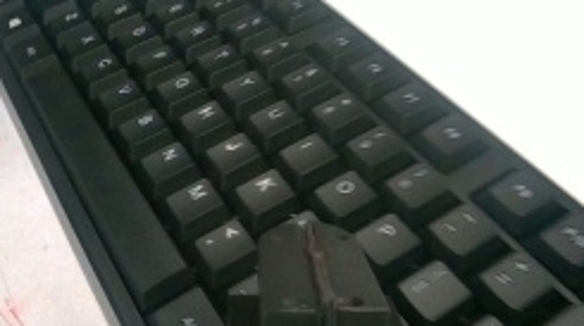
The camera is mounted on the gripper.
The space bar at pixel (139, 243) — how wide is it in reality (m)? My estimate is 0.016m.
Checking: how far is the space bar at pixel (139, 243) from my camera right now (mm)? It's about 150mm away.
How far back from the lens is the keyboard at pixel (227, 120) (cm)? It's 17.2cm away.
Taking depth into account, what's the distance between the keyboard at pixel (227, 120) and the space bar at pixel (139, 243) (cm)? 5.2cm
